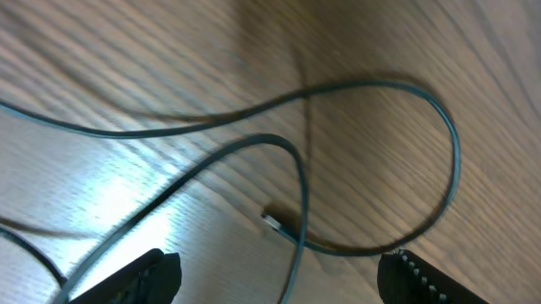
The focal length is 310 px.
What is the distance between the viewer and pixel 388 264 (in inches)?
3.89

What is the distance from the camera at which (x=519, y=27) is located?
0.723 feet

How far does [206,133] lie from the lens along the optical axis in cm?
20.8

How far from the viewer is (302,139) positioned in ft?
0.717

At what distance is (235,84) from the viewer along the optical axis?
202 mm

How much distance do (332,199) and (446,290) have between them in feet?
0.551

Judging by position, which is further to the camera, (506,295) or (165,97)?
(506,295)

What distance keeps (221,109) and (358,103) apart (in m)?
0.095

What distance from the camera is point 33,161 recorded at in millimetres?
197

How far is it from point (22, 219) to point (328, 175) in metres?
0.207

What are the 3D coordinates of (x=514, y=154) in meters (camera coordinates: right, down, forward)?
(0.202, 0.002, 0.249)

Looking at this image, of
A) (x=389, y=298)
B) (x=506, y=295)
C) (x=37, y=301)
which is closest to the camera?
(x=389, y=298)

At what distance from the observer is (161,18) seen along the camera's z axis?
18.6 cm

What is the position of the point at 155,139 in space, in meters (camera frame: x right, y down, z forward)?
(-0.074, -0.008, 0.204)

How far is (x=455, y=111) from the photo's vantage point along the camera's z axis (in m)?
0.231

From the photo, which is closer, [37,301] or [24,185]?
[24,185]

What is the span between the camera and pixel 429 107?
22.7cm

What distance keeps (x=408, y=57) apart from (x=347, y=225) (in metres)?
0.132

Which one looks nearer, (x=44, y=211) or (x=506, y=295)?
(x=44, y=211)

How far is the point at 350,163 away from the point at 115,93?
6.46 inches

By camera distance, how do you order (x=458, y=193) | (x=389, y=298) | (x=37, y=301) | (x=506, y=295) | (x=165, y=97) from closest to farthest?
(x=389, y=298), (x=165, y=97), (x=37, y=301), (x=458, y=193), (x=506, y=295)

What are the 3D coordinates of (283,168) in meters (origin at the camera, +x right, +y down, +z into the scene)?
(0.009, 0.012, 0.222)

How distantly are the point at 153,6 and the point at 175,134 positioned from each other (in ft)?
0.251
